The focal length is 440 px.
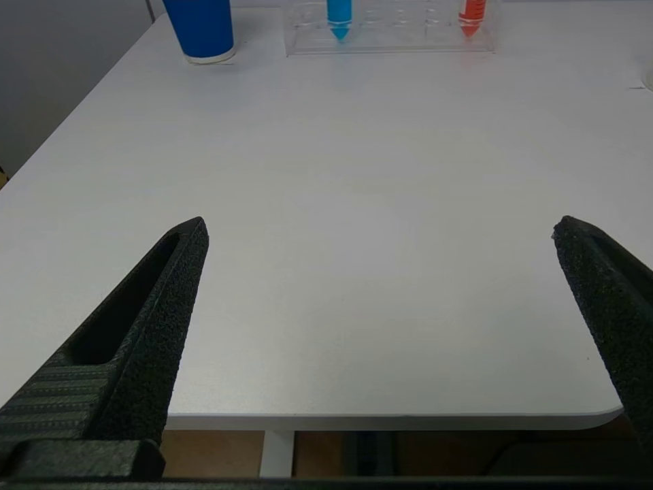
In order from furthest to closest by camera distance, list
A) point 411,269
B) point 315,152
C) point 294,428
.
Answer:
point 315,152, point 411,269, point 294,428

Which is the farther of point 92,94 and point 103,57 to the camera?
point 103,57

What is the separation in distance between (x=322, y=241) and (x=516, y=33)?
1.356ft

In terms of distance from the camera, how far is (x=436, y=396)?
0.781 ft

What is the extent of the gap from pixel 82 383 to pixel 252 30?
59.2 cm

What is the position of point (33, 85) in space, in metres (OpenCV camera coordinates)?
(-0.530, -0.289, 0.811)

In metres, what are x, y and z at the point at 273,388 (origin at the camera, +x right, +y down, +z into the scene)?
(-0.029, 0.080, 0.247)

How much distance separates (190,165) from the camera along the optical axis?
15.66 inches

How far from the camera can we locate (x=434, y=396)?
23.8 centimetres

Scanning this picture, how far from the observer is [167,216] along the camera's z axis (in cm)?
35.2

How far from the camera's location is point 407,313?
275 millimetres

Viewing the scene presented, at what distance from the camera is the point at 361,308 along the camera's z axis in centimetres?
27.9

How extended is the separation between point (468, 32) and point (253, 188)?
0.35 meters

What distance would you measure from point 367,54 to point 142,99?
258 millimetres

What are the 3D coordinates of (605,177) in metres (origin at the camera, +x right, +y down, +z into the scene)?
(0.233, -0.057, 0.354)

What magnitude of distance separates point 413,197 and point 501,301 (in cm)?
11.3

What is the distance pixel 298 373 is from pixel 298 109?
0.29m

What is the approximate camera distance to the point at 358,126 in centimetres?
42.0

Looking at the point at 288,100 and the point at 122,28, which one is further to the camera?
the point at 122,28

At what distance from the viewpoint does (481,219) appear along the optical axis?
12.92 inches

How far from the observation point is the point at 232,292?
0.30 m

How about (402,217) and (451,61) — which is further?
(451,61)

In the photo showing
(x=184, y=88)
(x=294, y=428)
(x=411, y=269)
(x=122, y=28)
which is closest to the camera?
(x=294, y=428)
